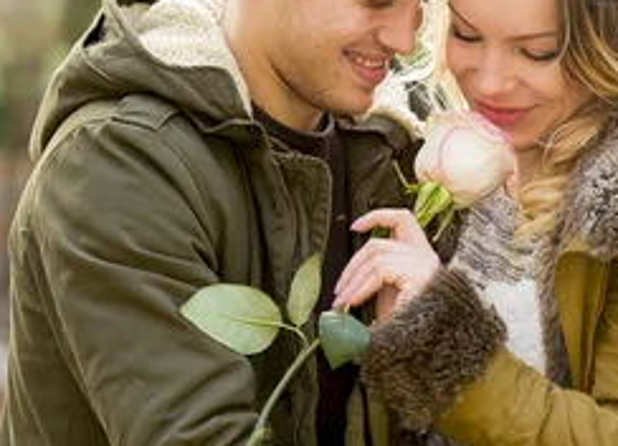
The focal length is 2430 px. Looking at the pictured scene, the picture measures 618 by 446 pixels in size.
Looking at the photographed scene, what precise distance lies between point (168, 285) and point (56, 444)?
0.76 feet

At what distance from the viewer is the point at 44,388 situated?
8.25 feet

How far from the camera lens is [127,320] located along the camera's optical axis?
238 cm

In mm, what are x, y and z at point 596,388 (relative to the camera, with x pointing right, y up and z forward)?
(282, -163, 2378)

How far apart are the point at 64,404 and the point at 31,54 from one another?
11854 millimetres

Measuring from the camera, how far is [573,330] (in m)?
2.40

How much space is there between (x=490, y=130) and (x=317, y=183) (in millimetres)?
197

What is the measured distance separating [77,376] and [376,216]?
0.34 metres

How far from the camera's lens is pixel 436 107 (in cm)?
275

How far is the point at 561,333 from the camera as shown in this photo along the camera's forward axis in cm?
242

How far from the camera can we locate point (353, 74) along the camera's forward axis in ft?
8.39

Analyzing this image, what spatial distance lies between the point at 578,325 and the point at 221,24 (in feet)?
1.75

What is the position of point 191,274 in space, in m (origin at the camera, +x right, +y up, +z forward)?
(-0.12, -0.05, 2.40)

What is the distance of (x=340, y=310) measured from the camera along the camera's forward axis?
244 centimetres

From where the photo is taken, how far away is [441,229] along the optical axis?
260 cm

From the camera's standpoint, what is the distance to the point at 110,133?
2.43 metres

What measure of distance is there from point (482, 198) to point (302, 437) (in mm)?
313

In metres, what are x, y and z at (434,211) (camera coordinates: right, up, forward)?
(0.13, 0.01, 2.53)
